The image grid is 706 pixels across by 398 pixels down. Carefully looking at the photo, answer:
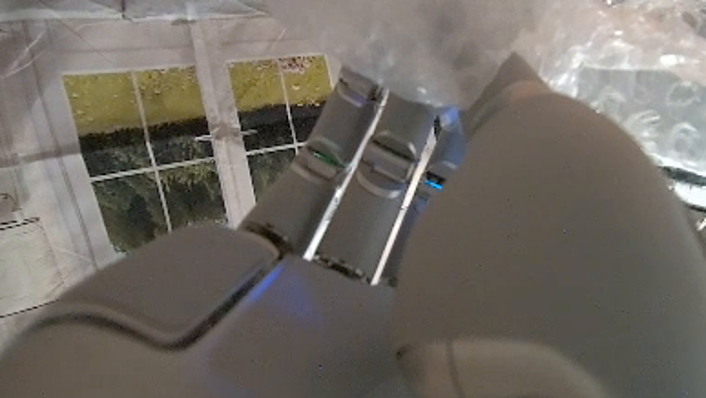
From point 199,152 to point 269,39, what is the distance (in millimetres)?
188

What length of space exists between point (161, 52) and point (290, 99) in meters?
0.178

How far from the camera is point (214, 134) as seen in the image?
63.0 centimetres

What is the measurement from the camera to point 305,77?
0.662 metres

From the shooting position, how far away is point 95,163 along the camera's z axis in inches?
23.58

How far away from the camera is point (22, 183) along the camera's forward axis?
58.3 centimetres

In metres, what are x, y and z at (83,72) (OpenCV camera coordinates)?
(-0.339, -0.151, 0.583)

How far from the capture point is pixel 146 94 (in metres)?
0.609

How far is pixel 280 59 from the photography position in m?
0.652

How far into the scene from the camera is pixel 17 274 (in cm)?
60.4

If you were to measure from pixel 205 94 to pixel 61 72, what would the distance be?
16.1 centimetres

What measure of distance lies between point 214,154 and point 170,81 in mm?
108

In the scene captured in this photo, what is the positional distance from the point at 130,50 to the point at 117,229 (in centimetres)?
22.6

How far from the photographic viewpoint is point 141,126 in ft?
1.998

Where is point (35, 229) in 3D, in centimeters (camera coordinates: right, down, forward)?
(-39.9, 3.5, 59.7)

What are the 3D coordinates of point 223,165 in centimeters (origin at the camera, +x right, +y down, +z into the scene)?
(-18.4, -4.7, 63.5)

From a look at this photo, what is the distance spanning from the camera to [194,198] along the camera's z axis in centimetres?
63.4

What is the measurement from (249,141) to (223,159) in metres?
0.044
